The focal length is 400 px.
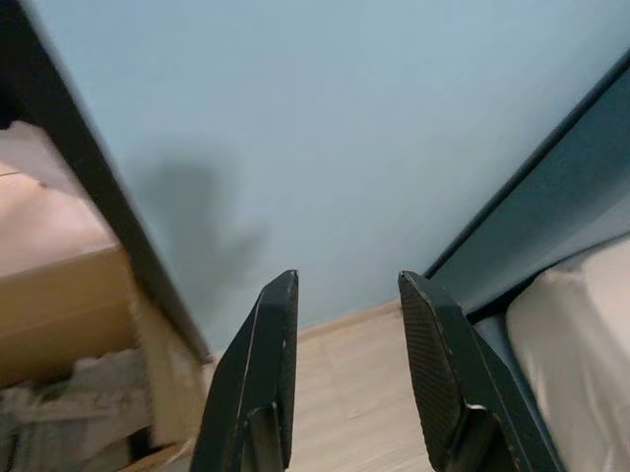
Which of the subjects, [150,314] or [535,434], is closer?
[535,434]

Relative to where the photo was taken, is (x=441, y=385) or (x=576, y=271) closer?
(x=441, y=385)

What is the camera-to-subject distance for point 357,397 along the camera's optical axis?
2.696 feet

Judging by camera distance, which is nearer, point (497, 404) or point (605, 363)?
point (497, 404)

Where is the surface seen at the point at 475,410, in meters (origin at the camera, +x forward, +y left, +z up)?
(0.065, -0.026, -0.029)

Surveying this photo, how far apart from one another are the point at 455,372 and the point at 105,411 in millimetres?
664

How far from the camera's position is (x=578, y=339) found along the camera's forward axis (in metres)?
0.539

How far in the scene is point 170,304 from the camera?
1.540 ft

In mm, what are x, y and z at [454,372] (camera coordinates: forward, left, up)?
(71, -25, -25)

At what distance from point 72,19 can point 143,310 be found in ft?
1.023

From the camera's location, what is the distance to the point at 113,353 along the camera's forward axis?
61.8 centimetres

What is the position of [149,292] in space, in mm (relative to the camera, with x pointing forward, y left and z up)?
(435, 182, -67)

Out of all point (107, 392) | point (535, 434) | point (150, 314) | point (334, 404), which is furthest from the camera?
point (334, 404)

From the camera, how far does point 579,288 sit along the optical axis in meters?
0.553

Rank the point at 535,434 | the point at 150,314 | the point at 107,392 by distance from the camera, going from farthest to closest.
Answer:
the point at 107,392
the point at 150,314
the point at 535,434

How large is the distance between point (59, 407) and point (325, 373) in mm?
471

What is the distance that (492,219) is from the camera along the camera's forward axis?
0.604 metres

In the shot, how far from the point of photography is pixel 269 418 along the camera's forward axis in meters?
0.066

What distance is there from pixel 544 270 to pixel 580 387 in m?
0.165

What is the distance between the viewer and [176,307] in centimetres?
48.2

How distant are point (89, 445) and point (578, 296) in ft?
2.346

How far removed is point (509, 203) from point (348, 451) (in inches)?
21.84

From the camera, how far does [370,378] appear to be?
0.842 metres
